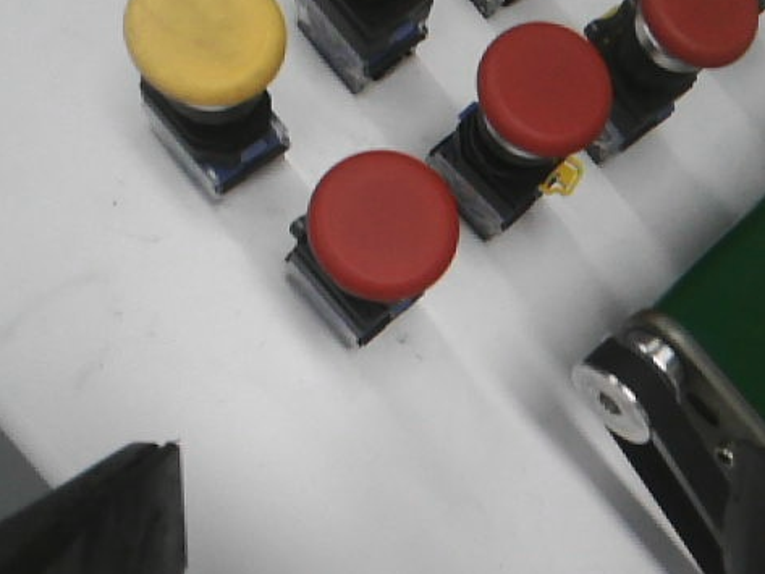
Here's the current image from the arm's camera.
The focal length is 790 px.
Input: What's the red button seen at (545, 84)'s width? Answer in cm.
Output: 3.7 cm
